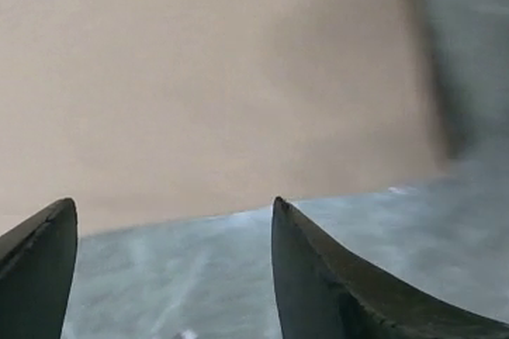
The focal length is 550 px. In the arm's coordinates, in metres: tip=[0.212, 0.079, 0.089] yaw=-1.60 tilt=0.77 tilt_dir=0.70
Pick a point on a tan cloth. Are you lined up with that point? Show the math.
Tan cloth: at (138, 14)
Spot straight below the gripper: (297, 133)
Error right in the image ≈ -0.075 m
Error up in the image ≈ 0.042 m
Image right, in the arm's axes = (cos(yaw), sin(yaw)) = (cos(-1.60), sin(-1.60)) = (-0.029, -1.000)
Image up, in the arm's axes = (-sin(yaw), cos(yaw)) = (1.000, -0.029)
Move = error right * image right + error up * image up = -0.075 * (-0.029, -1.000) + 0.042 * (1.000, -0.029) = (0.044, 0.074) m
Goal = tip + move = (0.212, 0.079) + (0.044, 0.074) = (0.256, 0.153) m
Length of the move = sqrt(0.044^2 + 0.074^2) = 0.086 m
Lined up (within 0.02 m)? 0.086 >= 0.02, so no
